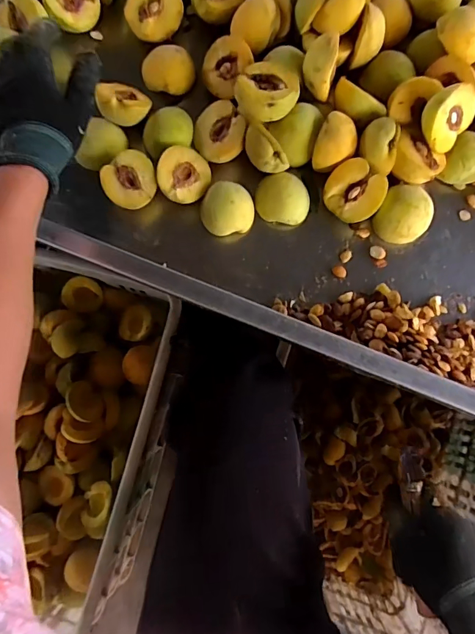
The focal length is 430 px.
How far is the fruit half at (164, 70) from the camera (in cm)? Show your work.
Edges: (141, 71), (195, 71)
Actual size ~ 6.1 cm
Size in the image = 195 - 141 = 54 px
Depth = focal length * actual size / size in the image = 430 * 6.1 / 54 = 48.6 cm
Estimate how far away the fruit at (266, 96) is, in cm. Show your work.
Edges: (233, 92), (299, 92)
Actual size ~ 6.8 cm
Size in the image = 299 - 233 = 66 px
Depth = focal length * actual size / size in the image = 430 * 6.8 / 66 = 44.3 cm
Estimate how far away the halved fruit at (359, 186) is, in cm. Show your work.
Edges: (367, 161), (328, 210)
Actual size ~ 6.6 cm
Size in the image = sqrt((367 - 328)**2 + (210 - 161)**2) = 63 px
Depth = focal length * actual size / size in the image = 430 * 6.6 / 63 = 45.0 cm
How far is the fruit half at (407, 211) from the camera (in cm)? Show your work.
Edges: (372, 219), (433, 218)
Actual size ~ 6.5 cm
Size in the image = sqrt((433 - 372)**2 + (219 - 218)**2) = 61 px
Depth = focal length * actual size / size in the image = 430 * 6.5 / 61 = 45.8 cm
